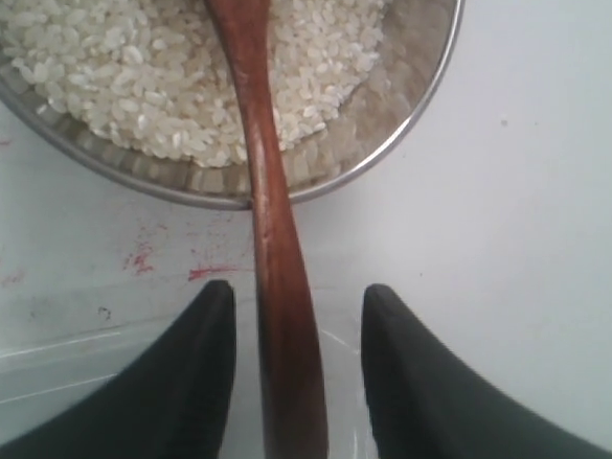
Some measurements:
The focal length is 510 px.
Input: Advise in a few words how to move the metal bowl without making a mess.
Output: Keep it level and move slowly.
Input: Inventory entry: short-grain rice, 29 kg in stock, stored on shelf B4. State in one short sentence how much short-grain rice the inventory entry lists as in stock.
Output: The entry lists 29 kg of short-grain rice in stock.
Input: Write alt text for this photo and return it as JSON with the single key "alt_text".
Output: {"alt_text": "A brown wooden utensil resting over the rim of a metal bowl of white rice, with two dark gripper fingers on either side of its handle."}
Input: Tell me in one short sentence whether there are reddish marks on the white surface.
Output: Yes, there are reddish marks on the white surface.
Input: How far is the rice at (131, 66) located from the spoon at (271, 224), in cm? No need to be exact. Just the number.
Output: 6
